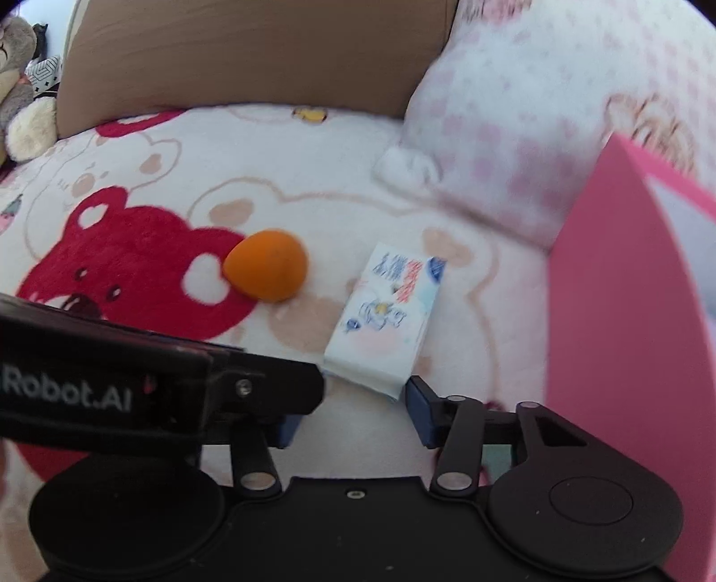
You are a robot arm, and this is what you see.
> For the white tissue pack at (385, 314) and the brown cushion at (246, 49), which is farther from the camera? Answer in JSON.
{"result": "brown cushion"}
> Give me the range from the camera to point (534, 318). [m] Answer in JSON.
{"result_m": 0.183}
> Give me the direct distance from the orange teardrop sponge at (269, 271) to the open pink box at (627, 358). [m] Answer in JSON.
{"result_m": 0.169}
> The open pink box at (627, 358) — depth? [m] Answer in JSON.
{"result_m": 0.090}
> Looking at this photo, what's the depth of the orange teardrop sponge at (269, 271)? [m] Answer in JSON.
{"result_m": 0.170}
> farther from camera: the pink checked pillow at (537, 112) or point (461, 417)? Answer in JSON.
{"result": "pink checked pillow at (537, 112)"}
> Tell me how far into the scene point (82, 265) sits, measured from the camera. [m] Answer in JSON.
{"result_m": 0.198}
